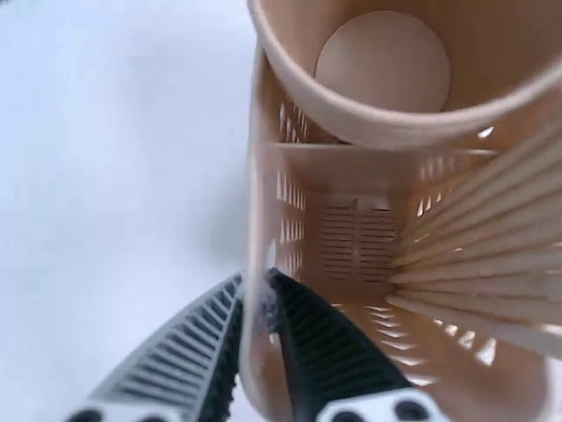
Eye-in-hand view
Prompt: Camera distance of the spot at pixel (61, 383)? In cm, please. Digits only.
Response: 29.1

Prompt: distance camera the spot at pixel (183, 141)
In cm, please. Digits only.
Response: 28.4

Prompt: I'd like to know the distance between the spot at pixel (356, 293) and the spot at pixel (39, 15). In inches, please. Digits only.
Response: 12.8

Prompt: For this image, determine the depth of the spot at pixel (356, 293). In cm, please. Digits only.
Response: 24.6

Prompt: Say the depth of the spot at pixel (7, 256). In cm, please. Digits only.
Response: 30.7

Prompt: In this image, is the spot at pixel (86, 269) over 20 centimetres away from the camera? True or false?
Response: true

